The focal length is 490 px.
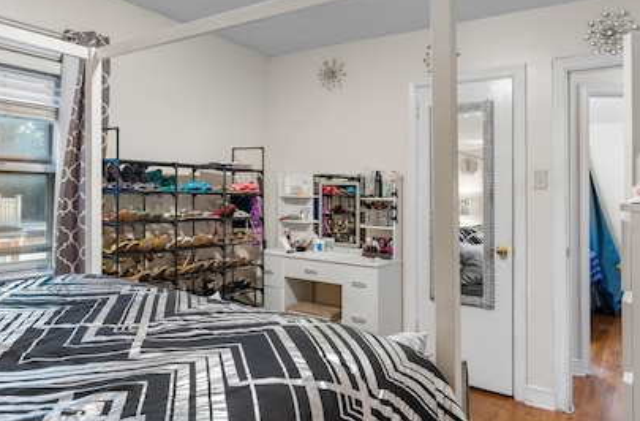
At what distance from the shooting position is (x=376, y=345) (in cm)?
114

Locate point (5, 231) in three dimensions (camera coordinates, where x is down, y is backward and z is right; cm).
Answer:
(11, -248, -169)

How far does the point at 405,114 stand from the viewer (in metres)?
3.63

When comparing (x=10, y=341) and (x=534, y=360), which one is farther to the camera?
(x=534, y=360)

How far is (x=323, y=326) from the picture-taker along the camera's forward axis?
3.94ft

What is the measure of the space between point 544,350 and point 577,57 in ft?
5.84

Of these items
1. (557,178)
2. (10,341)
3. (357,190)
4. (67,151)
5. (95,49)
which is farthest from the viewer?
(357,190)

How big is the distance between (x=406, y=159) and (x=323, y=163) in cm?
71

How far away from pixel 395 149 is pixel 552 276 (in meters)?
1.32

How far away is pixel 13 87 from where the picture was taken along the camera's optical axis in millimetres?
2443

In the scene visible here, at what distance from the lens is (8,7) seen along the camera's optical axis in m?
2.34

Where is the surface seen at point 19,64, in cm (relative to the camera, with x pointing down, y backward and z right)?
(-76, -243, -157)

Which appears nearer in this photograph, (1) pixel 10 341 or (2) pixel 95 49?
(1) pixel 10 341

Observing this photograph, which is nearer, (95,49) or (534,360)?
(95,49)

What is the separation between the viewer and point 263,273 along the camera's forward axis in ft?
12.7

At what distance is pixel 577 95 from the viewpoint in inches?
139

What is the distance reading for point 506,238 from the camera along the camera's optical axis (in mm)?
3318

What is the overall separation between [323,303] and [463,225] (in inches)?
50.0

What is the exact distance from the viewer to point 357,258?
3.63 m

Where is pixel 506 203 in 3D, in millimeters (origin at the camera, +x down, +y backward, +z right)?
(-45, -3313, 1188)

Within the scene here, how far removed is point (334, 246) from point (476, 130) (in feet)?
4.43

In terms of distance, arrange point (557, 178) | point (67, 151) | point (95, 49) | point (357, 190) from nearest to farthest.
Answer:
point (95, 49)
point (67, 151)
point (557, 178)
point (357, 190)

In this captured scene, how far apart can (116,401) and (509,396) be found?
308 centimetres
